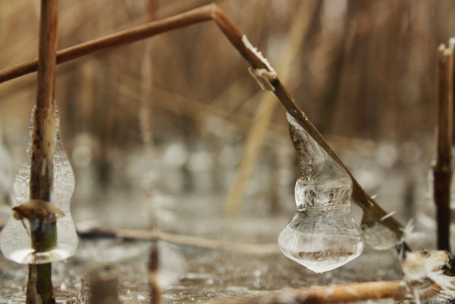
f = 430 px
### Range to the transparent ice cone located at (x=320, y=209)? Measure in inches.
Estimated at 6.7 in.

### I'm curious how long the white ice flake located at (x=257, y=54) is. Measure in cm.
Around 1.8 cm, longest side.

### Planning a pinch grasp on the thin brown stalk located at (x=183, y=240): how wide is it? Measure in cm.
Something like 0.5 cm.

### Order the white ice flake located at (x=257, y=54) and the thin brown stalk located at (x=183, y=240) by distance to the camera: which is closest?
Going with the white ice flake.

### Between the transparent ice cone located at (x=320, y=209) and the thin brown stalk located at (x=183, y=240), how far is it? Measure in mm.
About 125 mm.

